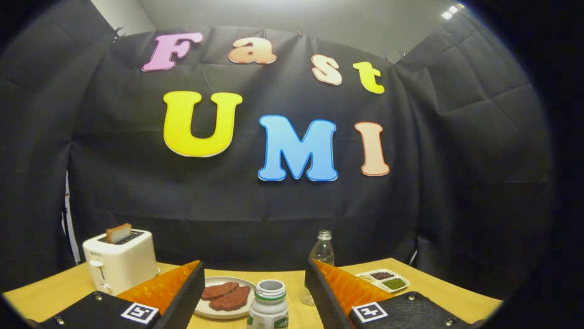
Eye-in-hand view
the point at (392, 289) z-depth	15.8 inches
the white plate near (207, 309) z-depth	12.1 inches
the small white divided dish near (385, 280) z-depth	18.3 inches
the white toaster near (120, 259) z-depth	10.1 inches
